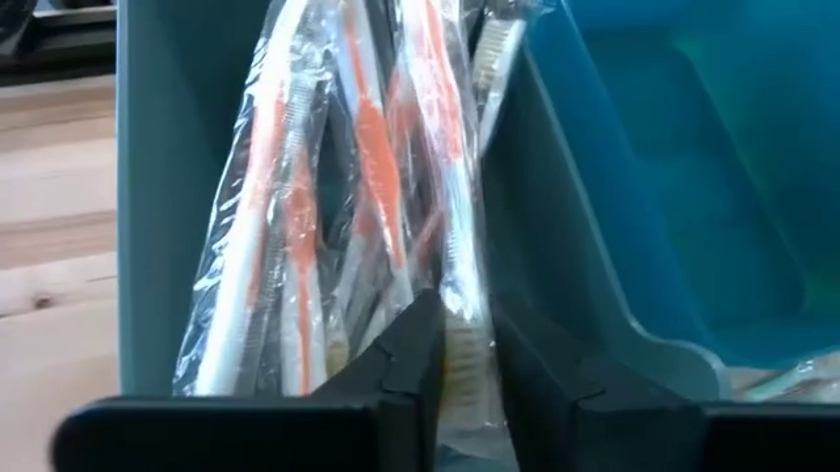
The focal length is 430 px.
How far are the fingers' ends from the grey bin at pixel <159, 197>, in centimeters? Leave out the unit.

9.3

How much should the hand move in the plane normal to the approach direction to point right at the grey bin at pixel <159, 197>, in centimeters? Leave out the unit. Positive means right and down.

[-8.6, -2.5]

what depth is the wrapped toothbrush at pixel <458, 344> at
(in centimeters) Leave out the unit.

9.1

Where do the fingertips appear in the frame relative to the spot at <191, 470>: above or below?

above

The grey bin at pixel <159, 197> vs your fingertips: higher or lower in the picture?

higher

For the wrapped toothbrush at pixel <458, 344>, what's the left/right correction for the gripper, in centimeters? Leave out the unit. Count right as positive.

-0.2

